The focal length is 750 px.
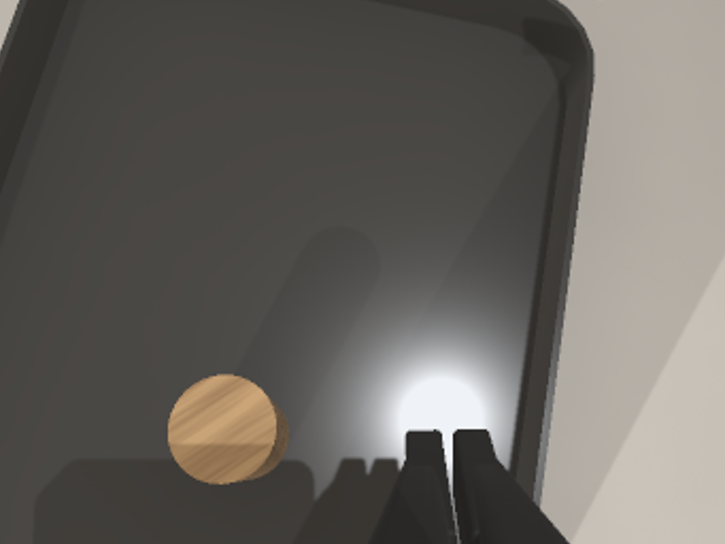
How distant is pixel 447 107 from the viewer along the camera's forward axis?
0.253 metres

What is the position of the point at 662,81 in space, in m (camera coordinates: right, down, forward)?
(0.108, -0.068, 0.262)

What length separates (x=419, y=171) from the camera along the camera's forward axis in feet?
0.809

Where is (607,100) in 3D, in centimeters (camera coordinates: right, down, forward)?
(8.7, -6.0, 25.9)

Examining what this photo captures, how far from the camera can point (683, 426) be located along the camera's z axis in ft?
0.760

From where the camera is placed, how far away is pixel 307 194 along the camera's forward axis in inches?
9.57

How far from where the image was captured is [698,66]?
264 millimetres

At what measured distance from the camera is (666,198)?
9.86 inches

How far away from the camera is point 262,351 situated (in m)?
0.230

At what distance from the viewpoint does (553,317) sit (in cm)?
21.5

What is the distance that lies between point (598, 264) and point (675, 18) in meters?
0.101
